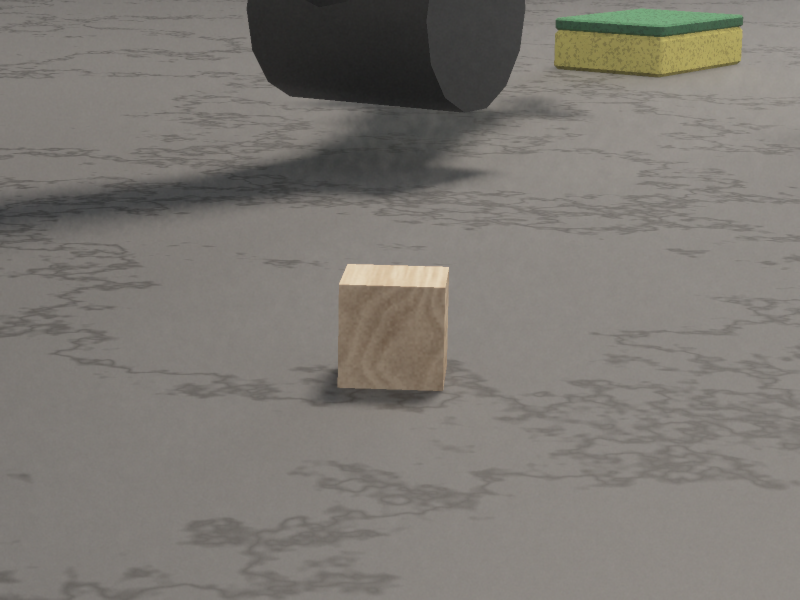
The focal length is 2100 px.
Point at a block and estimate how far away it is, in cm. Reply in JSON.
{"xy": [393, 327], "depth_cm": 42.7}
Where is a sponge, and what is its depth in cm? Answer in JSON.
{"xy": [648, 42], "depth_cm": 103.9}
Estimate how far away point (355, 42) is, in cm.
69.1
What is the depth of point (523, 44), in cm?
120.7
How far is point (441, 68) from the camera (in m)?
0.684
